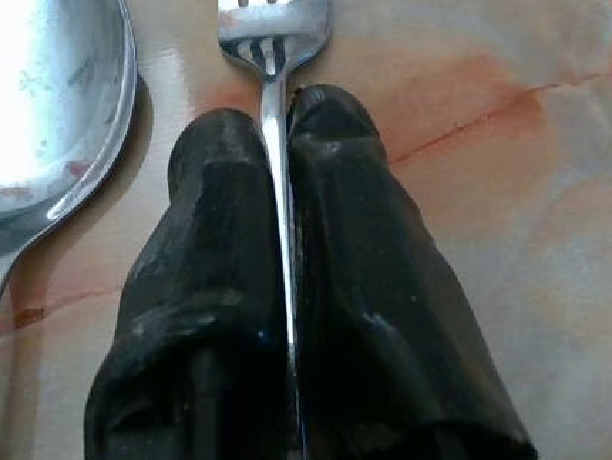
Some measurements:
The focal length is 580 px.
In this image, is the spot at pixel 439,272 over 30 mm away from the camera?
=> yes
What's the camera's distance to the spot at pixel 36,369, in millimeters? Roughly is fine.
=> approx. 86 mm
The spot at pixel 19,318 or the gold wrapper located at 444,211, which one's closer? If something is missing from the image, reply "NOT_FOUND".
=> NOT_FOUND
